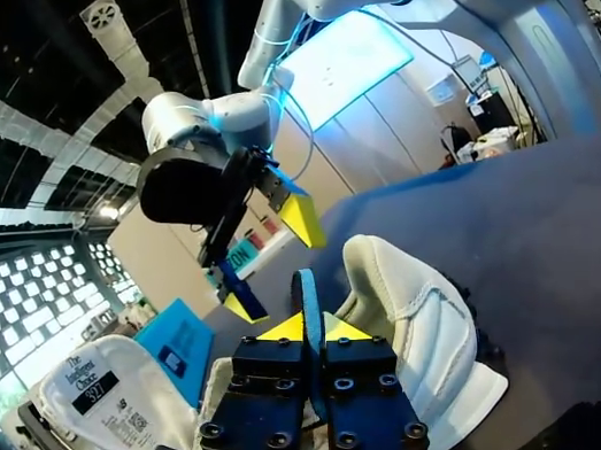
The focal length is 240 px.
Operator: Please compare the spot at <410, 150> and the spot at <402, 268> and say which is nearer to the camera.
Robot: spot at <402, 268>
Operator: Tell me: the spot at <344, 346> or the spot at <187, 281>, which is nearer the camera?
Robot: spot at <344, 346>
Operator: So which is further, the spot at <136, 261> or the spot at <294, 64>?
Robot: spot at <136, 261>
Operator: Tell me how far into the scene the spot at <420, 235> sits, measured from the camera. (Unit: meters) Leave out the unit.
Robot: 0.31
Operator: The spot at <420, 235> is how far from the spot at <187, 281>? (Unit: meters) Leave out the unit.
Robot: 2.42
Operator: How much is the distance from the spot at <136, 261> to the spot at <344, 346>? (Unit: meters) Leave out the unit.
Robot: 2.78
